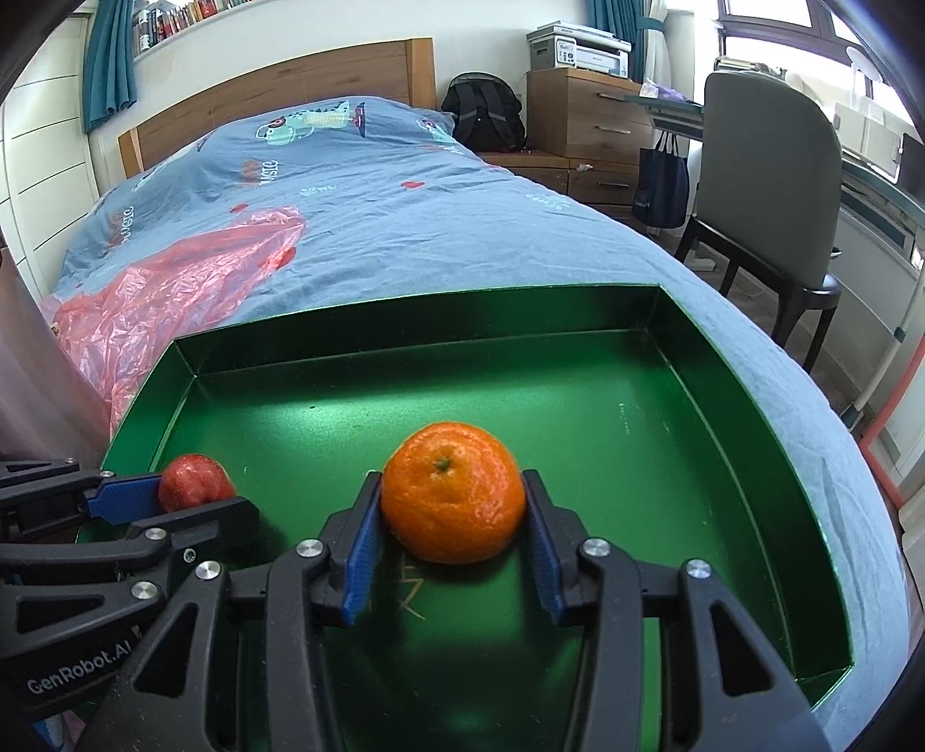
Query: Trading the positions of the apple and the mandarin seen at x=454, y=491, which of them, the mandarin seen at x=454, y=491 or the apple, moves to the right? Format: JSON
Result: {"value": "the apple"}
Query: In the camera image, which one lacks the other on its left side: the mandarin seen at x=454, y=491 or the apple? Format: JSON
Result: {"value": "the apple"}
